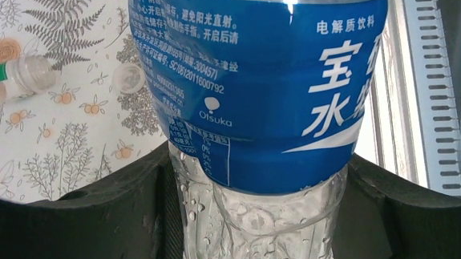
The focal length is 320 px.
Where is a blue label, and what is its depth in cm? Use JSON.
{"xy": [259, 84], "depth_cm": 5.9}
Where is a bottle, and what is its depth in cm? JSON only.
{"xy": [257, 1], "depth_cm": 5.3}
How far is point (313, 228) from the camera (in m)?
0.092
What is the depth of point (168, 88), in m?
0.071
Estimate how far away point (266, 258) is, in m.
0.093
